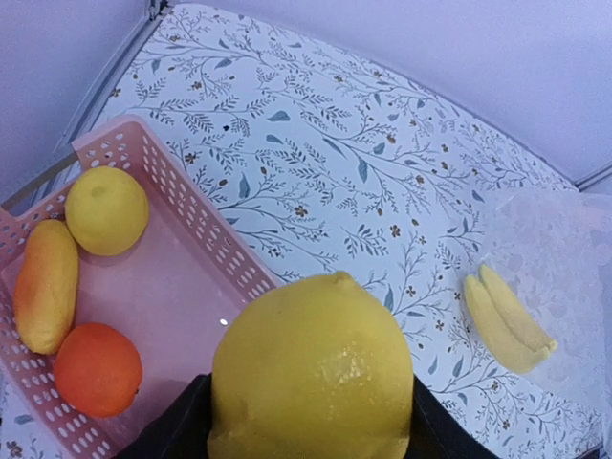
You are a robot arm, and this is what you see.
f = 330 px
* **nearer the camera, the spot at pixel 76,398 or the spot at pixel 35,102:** The spot at pixel 76,398
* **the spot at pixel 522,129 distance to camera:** 63.4 cm
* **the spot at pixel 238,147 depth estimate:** 37.1 cm
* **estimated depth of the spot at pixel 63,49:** 26.3 cm
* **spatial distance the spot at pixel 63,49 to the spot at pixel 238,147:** 24.9 cm
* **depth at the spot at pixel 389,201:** 42.1 cm
